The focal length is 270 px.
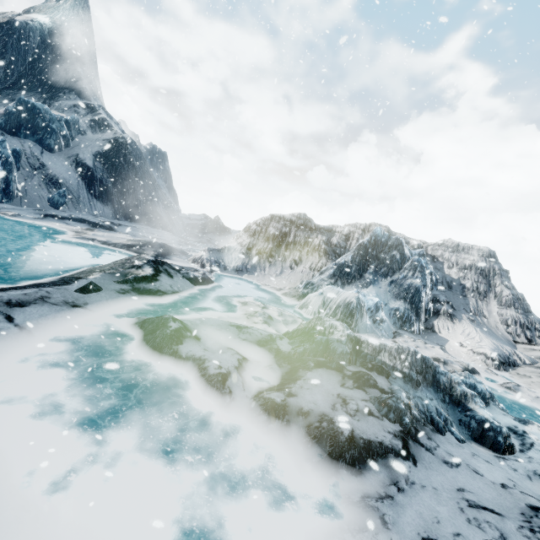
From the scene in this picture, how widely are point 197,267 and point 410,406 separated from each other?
1352cm

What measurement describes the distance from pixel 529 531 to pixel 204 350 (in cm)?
551

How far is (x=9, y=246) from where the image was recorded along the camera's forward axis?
1138cm

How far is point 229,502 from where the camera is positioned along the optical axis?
3.21m

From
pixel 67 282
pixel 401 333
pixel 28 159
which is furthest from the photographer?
pixel 28 159

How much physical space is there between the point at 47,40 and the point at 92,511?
6170 centimetres

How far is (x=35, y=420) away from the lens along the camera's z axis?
3.56m

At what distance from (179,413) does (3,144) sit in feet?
102

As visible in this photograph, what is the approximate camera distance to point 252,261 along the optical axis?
60.4 feet

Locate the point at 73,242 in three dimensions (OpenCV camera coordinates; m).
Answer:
(-10.64, -1.49, 14.64)

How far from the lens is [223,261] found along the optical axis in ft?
57.4

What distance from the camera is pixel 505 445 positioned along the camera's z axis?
5078mm

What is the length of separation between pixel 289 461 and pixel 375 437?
4.67ft

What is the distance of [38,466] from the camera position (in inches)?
119

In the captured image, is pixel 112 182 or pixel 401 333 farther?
pixel 112 182

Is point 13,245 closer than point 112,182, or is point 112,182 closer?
point 13,245

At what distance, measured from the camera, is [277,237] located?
19766 mm

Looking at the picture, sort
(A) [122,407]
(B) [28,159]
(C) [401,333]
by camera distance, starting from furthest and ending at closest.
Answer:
(B) [28,159] > (C) [401,333] > (A) [122,407]

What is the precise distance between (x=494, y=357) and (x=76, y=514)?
539 inches

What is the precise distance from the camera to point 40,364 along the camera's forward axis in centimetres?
459

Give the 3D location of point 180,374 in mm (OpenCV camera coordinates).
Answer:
(-1745, 2023, 5242)

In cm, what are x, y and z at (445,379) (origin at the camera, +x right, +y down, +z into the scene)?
(400, 248, 614)
